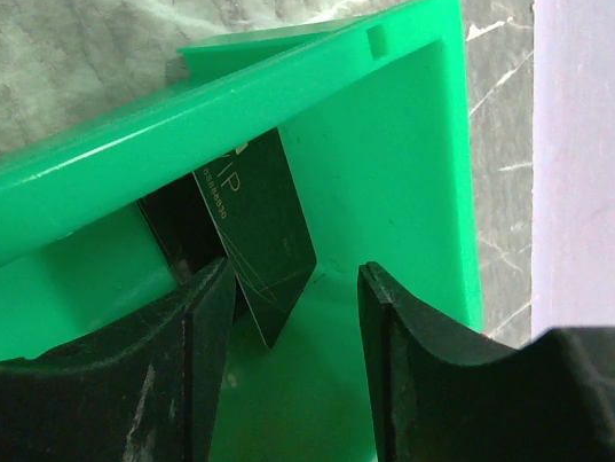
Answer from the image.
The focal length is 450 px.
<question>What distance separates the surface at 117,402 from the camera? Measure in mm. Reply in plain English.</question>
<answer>64 millimeters.</answer>
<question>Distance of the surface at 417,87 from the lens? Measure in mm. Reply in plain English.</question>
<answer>Depth: 120 millimeters.</answer>
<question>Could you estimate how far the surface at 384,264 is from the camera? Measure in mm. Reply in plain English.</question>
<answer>It's 172 millimeters away.</answer>
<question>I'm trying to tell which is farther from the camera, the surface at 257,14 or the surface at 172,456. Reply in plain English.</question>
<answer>The surface at 257,14 is more distant.</answer>
